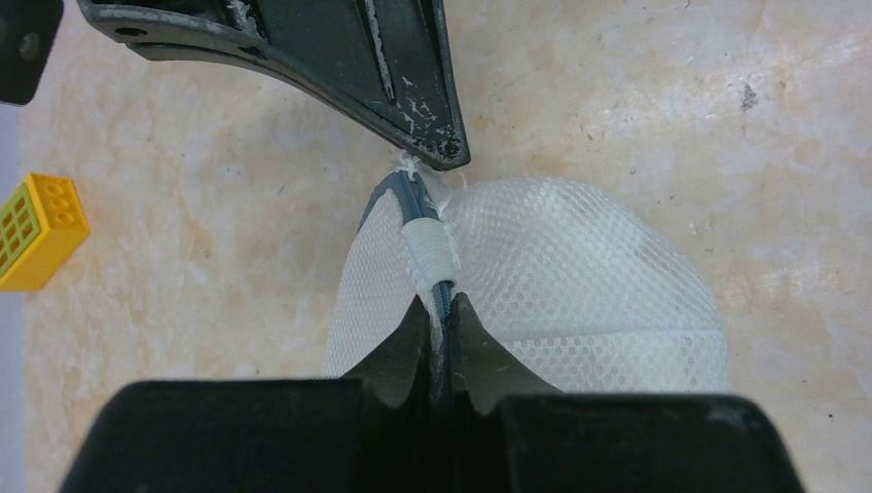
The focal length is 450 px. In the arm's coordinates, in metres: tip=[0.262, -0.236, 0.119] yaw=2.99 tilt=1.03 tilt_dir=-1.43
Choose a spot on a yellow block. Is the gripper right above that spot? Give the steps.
Yellow block: at (43, 225)
Going straight down, the gripper lands at: (527, 298)
Gap right in the image ≈ -0.405 m
Gap up in the image ≈ 0.057 m
Image right, in the arm's axes = (cos(yaw), sin(yaw)) = (cos(2.99), sin(2.99)) = (-0.989, 0.151)
Image up, in the arm's axes = (-sin(yaw), cos(yaw)) = (-0.151, -0.989)
Move = gap right · image right + gap up · image up = -0.405 · (-0.989, 0.151) + 0.057 · (-0.151, -0.989) = (0.392, -0.118) m
Goal = tip + move = (0.262, -0.236) + (0.392, -0.118) = (0.654, -0.354) m
Distance to move = √(0.392² + (-0.118)²) = 0.409 m
Lined up (within 0.02 m)? 0.409 ≥ 0.02, so no
